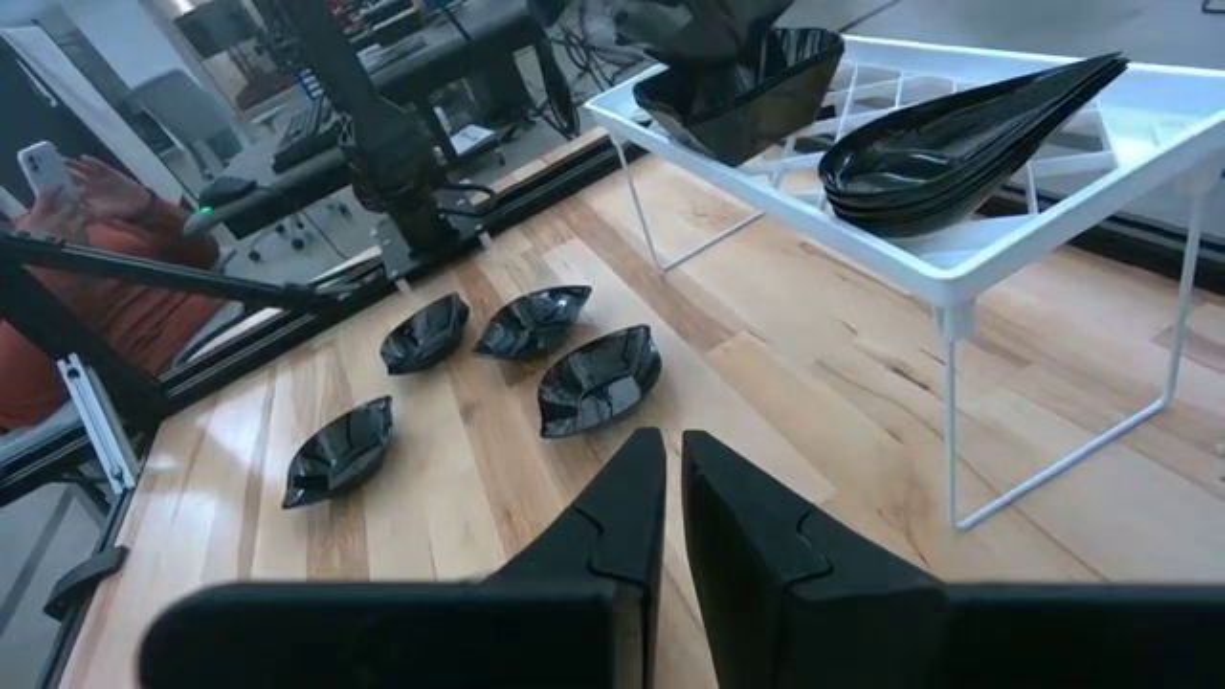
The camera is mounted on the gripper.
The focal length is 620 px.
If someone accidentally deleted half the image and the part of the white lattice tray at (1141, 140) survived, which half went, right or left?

left

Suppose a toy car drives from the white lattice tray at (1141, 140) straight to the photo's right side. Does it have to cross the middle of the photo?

no

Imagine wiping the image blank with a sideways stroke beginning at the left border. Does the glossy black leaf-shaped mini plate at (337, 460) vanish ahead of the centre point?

yes

